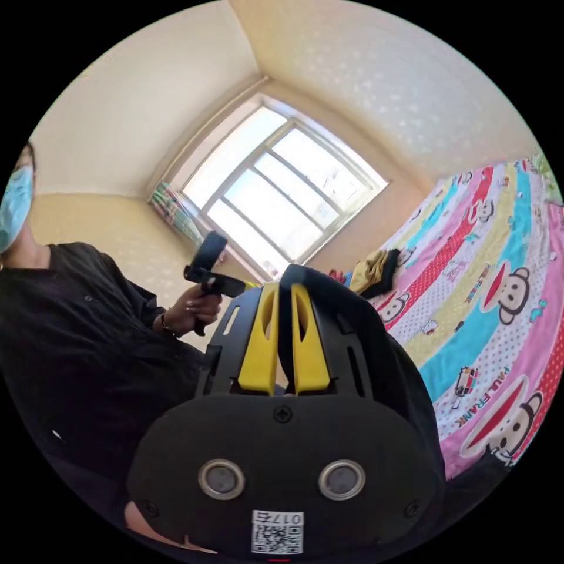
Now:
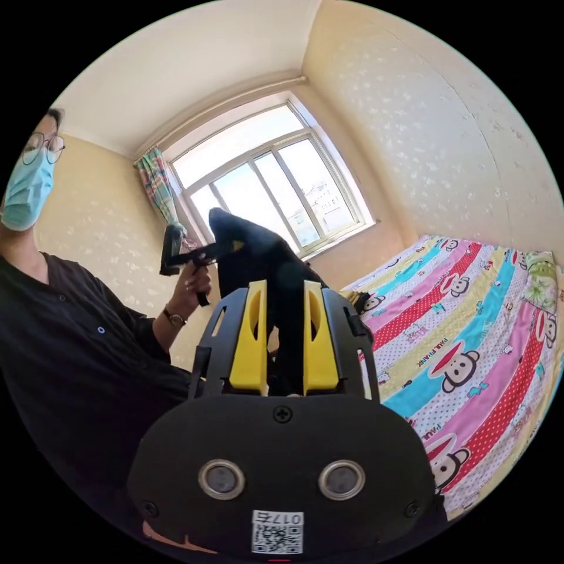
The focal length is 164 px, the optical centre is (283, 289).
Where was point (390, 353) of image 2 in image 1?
[433, 299]
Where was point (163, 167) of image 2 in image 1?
[174, 196]
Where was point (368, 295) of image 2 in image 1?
[398, 251]
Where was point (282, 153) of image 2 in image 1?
[276, 149]
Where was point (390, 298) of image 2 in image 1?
[421, 246]
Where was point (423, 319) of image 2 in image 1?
[459, 254]
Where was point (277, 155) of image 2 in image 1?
[272, 152]
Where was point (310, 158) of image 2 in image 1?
[303, 144]
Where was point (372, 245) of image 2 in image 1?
[393, 207]
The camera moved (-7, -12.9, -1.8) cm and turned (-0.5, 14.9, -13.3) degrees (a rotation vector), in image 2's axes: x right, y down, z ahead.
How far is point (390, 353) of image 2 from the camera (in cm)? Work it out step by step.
In image 1: (433, 299)
Lens distortion: too large to triangulate
Depth by eye ≈ 55.4 cm
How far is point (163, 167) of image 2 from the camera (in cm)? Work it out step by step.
In image 1: (174, 196)
Lens distortion: too large to triangulate
Depth by eye ≈ 116.3 cm
